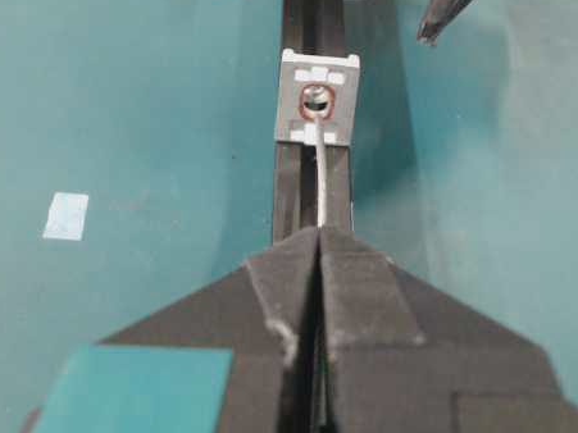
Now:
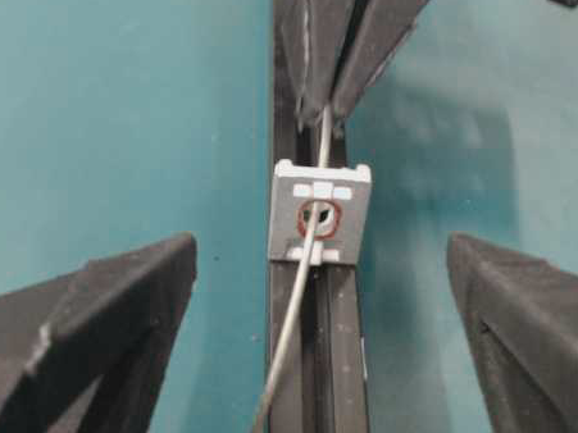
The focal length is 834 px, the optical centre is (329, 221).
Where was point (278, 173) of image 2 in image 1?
[283, 59]
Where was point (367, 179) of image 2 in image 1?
[356, 66]
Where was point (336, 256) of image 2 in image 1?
[332, 139]
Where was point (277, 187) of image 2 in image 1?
[282, 72]
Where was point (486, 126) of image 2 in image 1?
[484, 44]
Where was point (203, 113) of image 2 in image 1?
[226, 30]
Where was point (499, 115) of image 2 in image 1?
[497, 35]
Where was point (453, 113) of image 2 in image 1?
[454, 33]
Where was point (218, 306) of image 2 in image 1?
[235, 192]
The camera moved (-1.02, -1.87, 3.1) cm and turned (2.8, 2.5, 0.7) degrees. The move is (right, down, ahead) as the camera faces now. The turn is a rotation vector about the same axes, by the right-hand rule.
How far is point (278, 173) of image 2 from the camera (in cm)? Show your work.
Match in image 1: (283, 59)
Lens distortion: small
Corrected for the turn = (283, 59) rotated by (-2.8, -2.5, -0.7) degrees = (245, 101)
Disparity in y = 101 - 173 = -72 px
Pixels from centre = 101 - 221 = -120 px
Depth = (focal length × move down - pixels from centre × move ahead) / disparity = (834 × (-1.87) - (-120) × 3.1) / (-72) = (-1559.58 - (-372)) / (-72) = -1187.58 / (-72) = 16.5 cm
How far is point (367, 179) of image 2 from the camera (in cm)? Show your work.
Match in image 1: (356, 66)
Lens distortion: small
Corrected for the turn = (356, 66) rotated by (-2.8, -2.5, -0.7) degrees = (318, 108)
Disparity in y = 108 - 179 = -71 px
Pixels from centre = 108 - 221 = -113 px
Depth = (focal length × move down - pixels from centre × move ahead) / disparity = (834 × (-1.87) - (-113) × 3.1) / (-71) = (-1559.58 - (-350.3)) / (-71) = -1209.28 / (-71) = 17.0 cm
